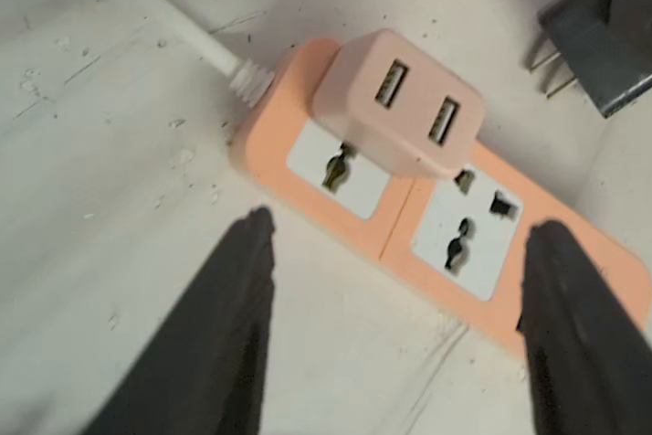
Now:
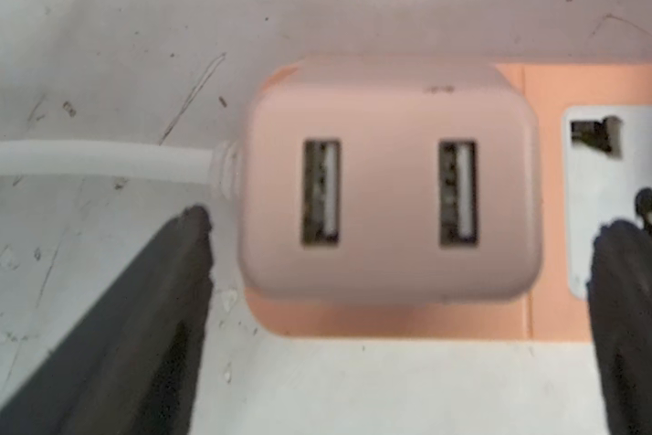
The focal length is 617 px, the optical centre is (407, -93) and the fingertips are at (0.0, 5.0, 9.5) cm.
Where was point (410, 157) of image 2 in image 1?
[431, 95]
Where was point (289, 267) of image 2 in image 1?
[367, 104]
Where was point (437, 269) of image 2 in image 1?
[421, 145]
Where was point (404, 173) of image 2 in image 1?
[426, 100]
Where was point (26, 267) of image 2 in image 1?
[72, 55]
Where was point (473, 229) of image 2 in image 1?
[441, 140]
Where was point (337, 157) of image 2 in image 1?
[402, 75]
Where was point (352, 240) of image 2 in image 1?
[393, 111]
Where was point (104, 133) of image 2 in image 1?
[178, 7]
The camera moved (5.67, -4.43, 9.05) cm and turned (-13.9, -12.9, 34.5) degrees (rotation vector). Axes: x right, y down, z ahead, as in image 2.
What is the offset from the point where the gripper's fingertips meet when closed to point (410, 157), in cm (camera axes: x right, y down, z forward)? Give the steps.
In image 1: (431, 95)
Lens distortion: small
Corrected for the turn = (431, 95) rotated by (13.9, 12.9, -34.5) degrees = (624, -135)
Shift in y = -135 - 157 = -292 px
Pixels from centre = -135 - (-93) = -42 px
Depth = (focal length × move down - pixels from centre × move ahead) / shift = (617 × (-4.43) - (-42) × 9.05) / (-292) = (-2733.31 - (-380.1)) / (-292) = -2353.21 / (-292) = 8.1 cm
Right of the camera ≈ 0.0 cm
Down from the camera ≈ 3.1 cm
From the fingertips = (right, down, depth) - fingertips = (0.0, 3.1, 8.1) - (0.0, 5.0, 9.5) = (0.0, -1.9, -1.4) cm
Is that point where the fingertips would close? no
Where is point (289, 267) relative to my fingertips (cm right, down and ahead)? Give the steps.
In image 1: (367, 104)
Lens distortion: small
Corrected for the turn = (367, 104) rotated by (13.9, 12.9, -34.5) degrees = (572, -93)
Shift in y = -93 - 267 = -360 px
Pixels from centre = -93 - (-93) = 0 px
Depth = (focal length × move down - pixels from centre × move ahead) / shift = (617 × (-4.43) - 0 × 9.05) / (-360) = (-2733.31 - 0) / (-360) = -2733.31 / (-360) = 7.6 cm
Right of the camera ≈ -1.5 cm
Down from the camera ≈ 4.1 cm
From the fingertips = (right, down, depth) - fingertips = (-1.5, 4.1, 7.6) - (0.0, 5.0, 9.5) = (-1.5, -0.9, -1.9) cm
Is that point where the fingertips would close? maybe
